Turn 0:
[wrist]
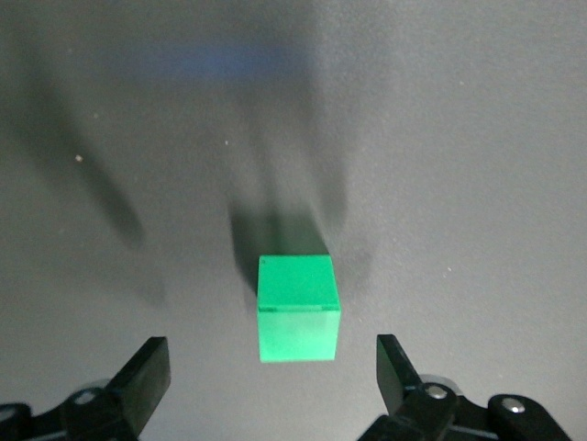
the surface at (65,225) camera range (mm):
152
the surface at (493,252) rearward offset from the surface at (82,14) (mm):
67
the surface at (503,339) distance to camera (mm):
218
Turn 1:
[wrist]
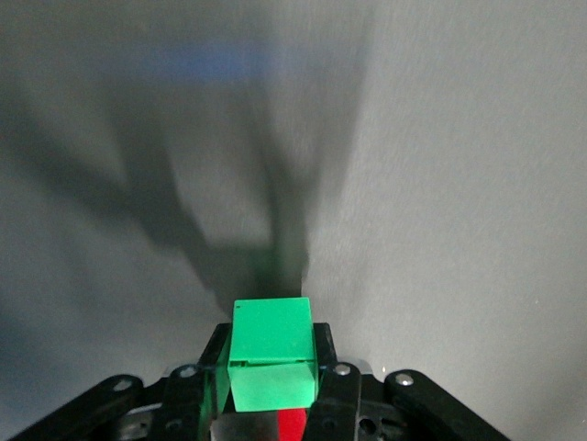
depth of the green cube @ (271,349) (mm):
139
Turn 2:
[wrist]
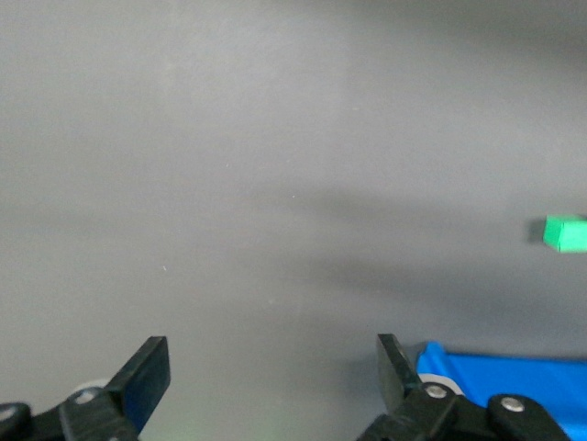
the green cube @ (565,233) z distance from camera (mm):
458
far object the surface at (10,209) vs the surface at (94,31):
surface at (10,209)
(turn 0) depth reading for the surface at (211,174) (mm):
143
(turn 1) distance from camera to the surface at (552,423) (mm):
287
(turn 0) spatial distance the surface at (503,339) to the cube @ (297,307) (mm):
153
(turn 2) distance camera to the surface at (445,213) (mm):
482
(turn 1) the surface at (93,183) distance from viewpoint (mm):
139
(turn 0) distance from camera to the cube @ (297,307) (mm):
143
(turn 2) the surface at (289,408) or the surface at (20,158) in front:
surface at (20,158)
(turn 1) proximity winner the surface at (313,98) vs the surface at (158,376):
surface at (313,98)
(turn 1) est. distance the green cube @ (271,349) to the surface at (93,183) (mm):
96
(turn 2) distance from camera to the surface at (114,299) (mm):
523
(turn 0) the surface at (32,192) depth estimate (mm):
142
